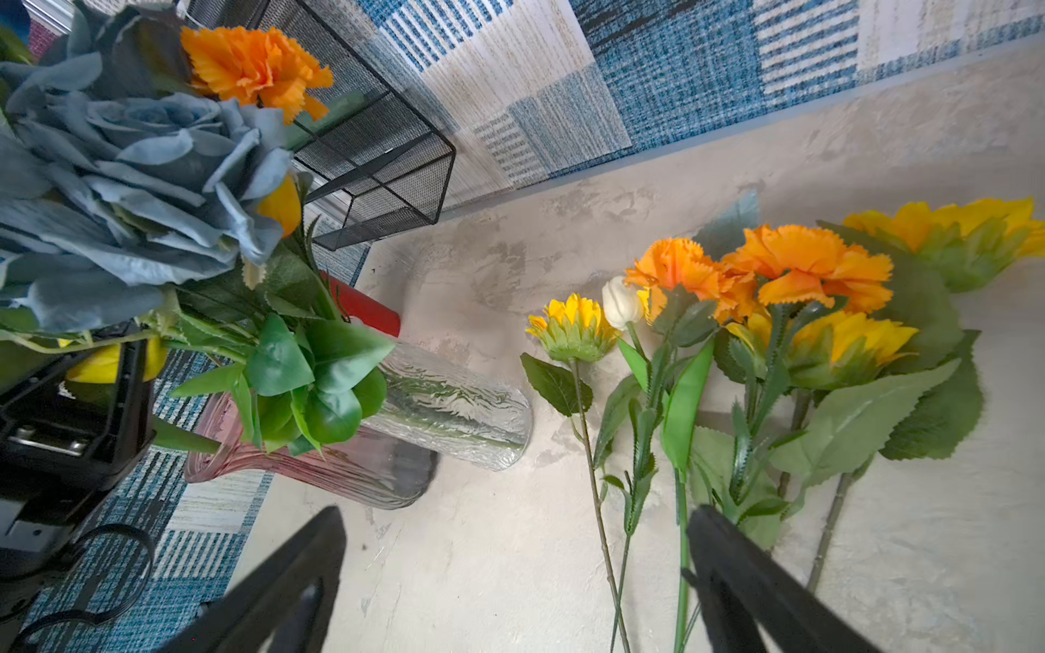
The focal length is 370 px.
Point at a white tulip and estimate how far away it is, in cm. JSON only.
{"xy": [622, 301], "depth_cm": 31.7}
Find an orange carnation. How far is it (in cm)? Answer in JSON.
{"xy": [254, 62], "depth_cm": 19.5}
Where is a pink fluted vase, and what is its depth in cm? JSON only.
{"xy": [316, 469], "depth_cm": 35.5}
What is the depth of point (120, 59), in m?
0.167
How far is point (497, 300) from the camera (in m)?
0.494
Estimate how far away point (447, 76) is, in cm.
46.4
